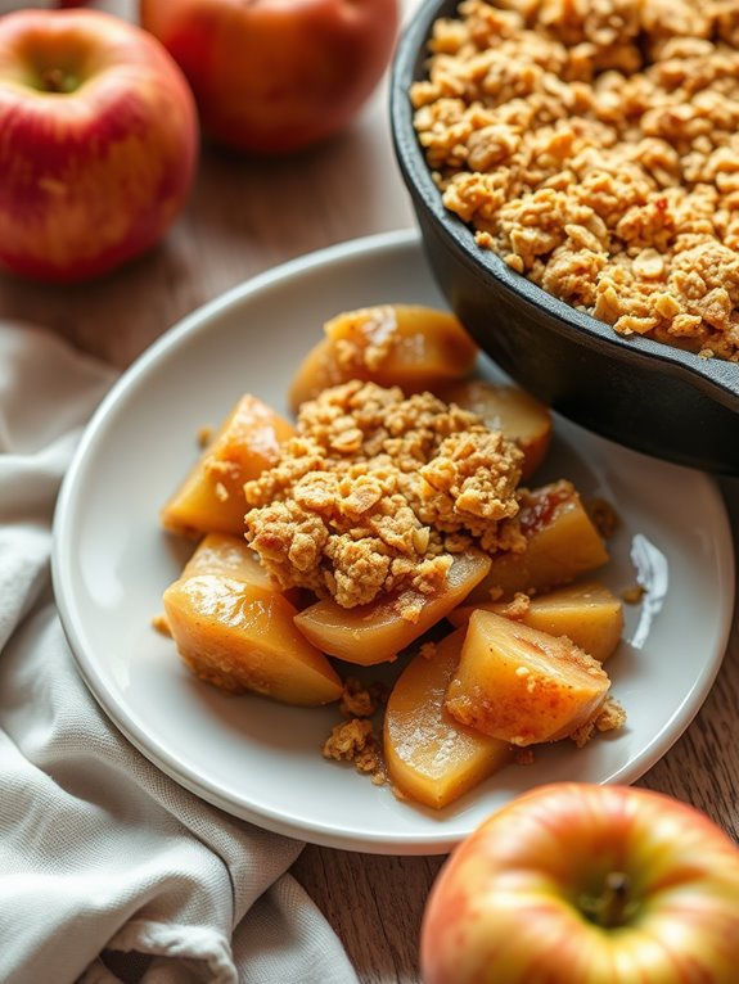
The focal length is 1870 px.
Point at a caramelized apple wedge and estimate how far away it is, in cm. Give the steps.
Position in the image: (388, 617)
Edge pixels: (314, 645), (489, 565)
Size in pixels = sqrt((489 - 314)^2 + (645 - 565)^2) = 192 px
True size ≈ 6.0 cm
Depth = focal length * true size / size in pixels = 1870 * 6.0 / 192 = 58.4 cm
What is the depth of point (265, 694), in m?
0.608
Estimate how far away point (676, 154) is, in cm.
63.6
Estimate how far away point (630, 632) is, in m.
0.615
